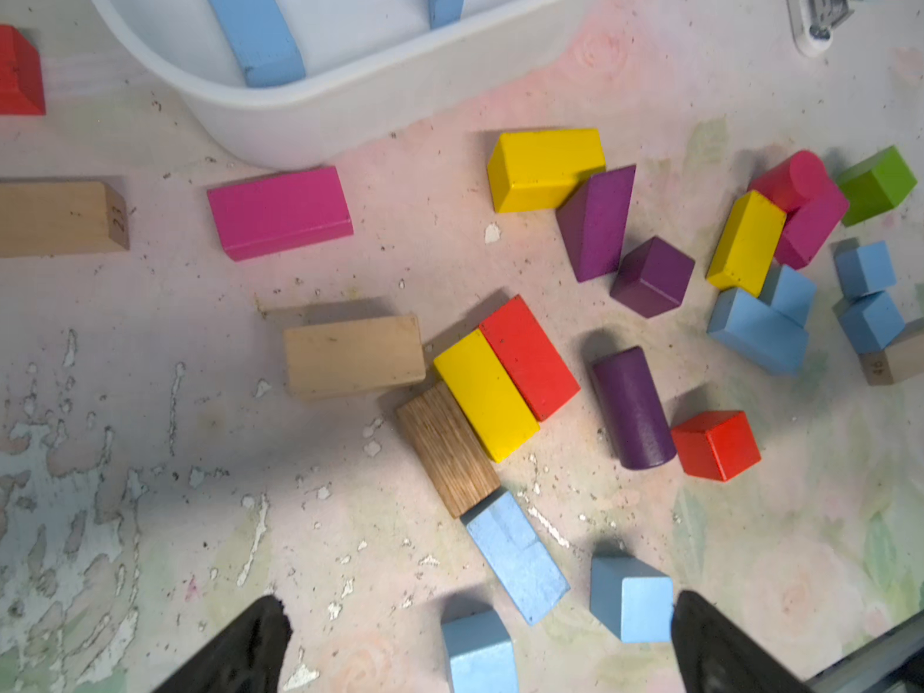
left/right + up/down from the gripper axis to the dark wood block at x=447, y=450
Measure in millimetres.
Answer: 14 left / 31 down
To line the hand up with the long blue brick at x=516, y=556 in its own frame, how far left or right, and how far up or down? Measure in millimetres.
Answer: 20 right / 78 down
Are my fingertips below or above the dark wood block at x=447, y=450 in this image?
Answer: below
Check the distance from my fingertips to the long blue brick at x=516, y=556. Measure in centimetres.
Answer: 11.1
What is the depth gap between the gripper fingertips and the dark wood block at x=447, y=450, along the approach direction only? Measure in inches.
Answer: 3.7
